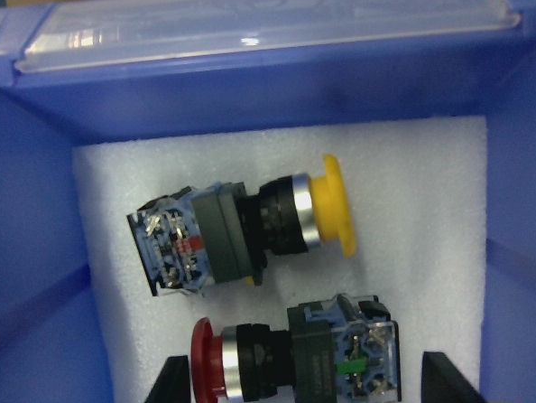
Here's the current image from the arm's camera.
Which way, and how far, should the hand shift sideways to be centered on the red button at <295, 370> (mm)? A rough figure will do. left: 3
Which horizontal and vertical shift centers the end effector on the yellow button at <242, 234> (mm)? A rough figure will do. left: 22, then up: 53
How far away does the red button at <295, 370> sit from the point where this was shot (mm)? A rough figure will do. 158
